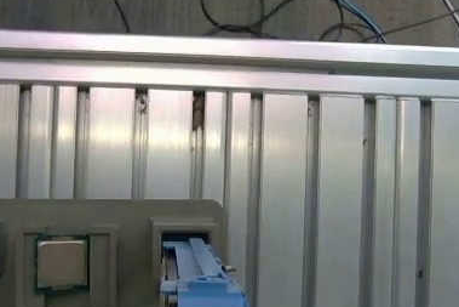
Input: Any idea how wide the small square grey chip is? Roughly is fine. Answer in a sentence.
Output: The width of the small square grey chip is 32 millimetres.
Input: Where along the depth axis is the small square grey chip, counting from the camera? Roughly is fine. Answer in a sentence.
Output: The z-distance from the camera to the small square grey chip is 311 millimetres.
